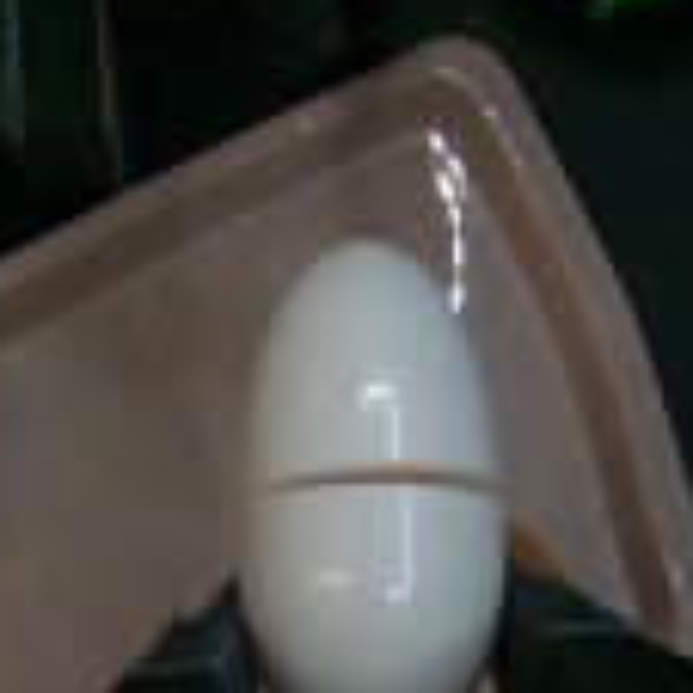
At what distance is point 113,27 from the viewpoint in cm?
27.6

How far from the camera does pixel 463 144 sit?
10.53 inches

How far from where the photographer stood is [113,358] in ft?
0.799

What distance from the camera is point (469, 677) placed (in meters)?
0.118

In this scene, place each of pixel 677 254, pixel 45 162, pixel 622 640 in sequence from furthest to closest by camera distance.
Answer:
pixel 677 254 → pixel 45 162 → pixel 622 640

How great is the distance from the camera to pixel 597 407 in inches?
9.65

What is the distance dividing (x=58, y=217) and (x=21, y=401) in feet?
0.127

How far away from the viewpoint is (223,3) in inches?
11.09

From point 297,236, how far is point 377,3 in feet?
0.203

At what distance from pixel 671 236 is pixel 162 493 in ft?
0.487

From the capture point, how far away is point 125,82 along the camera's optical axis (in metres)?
0.271

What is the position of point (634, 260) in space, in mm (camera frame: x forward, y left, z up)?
(269, -78, 17)

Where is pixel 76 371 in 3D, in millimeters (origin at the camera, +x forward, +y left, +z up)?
(242, 68, -5)

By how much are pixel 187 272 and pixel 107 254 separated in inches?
0.82

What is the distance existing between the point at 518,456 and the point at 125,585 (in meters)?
0.101

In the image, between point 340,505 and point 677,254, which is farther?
point 677,254

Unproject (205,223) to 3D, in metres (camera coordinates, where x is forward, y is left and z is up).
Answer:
(0.254, 0.037, 0.023)

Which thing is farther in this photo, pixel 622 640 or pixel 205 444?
pixel 205 444

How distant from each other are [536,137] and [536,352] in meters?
0.043

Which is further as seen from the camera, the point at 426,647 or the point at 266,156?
the point at 266,156

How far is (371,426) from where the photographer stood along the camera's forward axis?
0.118m

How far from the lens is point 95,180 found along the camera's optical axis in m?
0.241

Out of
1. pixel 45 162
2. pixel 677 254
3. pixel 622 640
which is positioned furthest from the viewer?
pixel 677 254
